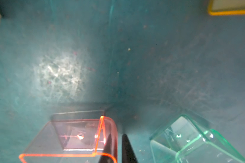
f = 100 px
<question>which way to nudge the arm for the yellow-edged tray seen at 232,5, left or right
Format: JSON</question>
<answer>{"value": "right"}</answer>
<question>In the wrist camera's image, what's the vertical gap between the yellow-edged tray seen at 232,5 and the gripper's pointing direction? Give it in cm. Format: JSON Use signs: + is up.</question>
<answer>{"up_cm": 9.9}</answer>
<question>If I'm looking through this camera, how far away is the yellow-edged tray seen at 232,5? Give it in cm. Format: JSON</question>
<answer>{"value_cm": 5.5}</answer>
